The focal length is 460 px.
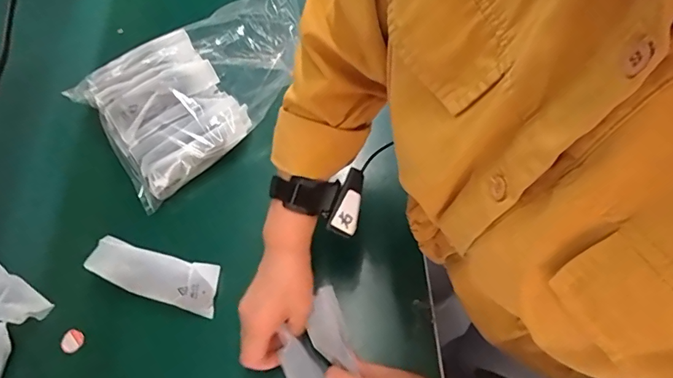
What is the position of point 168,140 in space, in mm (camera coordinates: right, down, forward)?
(-219, -64, 596)

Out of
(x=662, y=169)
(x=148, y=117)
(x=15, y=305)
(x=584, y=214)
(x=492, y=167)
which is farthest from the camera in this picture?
(x=148, y=117)

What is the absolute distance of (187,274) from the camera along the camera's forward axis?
533 mm

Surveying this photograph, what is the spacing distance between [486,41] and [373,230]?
34.4 centimetres

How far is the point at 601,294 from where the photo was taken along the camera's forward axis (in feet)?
0.672

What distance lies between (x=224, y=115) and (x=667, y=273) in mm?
529

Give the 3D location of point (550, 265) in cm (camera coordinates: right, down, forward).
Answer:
(10.4, 3.7, 22.2)

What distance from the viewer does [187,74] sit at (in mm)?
616

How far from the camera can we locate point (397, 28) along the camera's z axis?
269 millimetres

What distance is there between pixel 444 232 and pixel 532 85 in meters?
0.128

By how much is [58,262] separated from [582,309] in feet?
2.026

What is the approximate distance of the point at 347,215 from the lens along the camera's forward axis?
0.467 metres

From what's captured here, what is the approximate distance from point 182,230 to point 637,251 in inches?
22.39

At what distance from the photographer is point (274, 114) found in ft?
2.063

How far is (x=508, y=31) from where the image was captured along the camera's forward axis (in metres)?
0.222

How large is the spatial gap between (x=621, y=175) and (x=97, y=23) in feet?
3.701

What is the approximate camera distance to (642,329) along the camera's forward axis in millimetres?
195

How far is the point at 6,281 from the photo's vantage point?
0.530 m

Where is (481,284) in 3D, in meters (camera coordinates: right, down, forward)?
(0.092, 0.060, 0.288)

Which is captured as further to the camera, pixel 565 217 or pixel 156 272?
pixel 156 272

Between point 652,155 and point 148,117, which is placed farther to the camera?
point 148,117

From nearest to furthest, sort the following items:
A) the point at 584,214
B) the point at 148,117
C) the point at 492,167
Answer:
the point at 584,214 < the point at 492,167 < the point at 148,117

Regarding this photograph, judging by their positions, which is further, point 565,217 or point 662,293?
point 565,217
